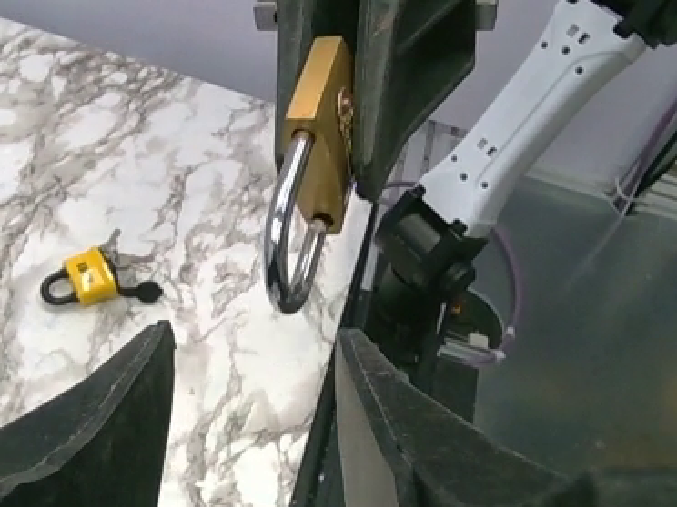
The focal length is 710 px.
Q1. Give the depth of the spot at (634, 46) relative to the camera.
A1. about 52.6 centimeters

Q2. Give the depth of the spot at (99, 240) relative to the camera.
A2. about 68.9 centimeters

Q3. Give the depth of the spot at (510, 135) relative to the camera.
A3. about 56.6 centimeters

